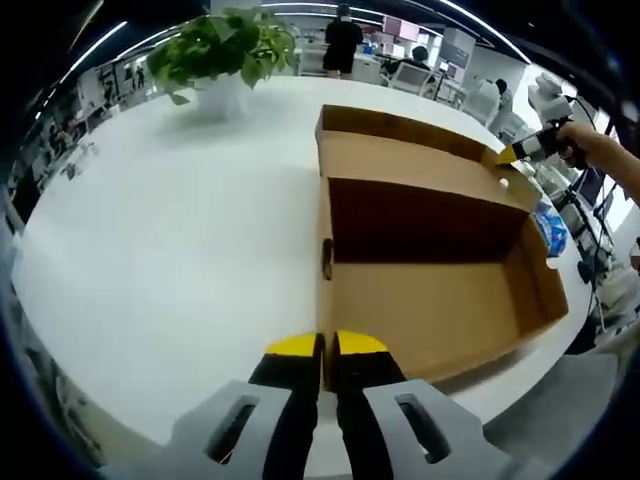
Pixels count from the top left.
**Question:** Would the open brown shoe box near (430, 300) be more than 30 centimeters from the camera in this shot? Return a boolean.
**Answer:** false

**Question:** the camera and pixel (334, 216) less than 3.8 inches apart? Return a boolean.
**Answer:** false

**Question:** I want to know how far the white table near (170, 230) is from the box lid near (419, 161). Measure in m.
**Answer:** Roughly 0.33 meters in a straight line.

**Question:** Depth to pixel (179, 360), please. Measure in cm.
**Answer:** The depth is 14 centimeters.

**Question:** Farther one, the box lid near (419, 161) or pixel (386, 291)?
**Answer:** I think the box lid near (419, 161).

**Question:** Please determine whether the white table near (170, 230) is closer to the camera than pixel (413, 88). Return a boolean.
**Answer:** true

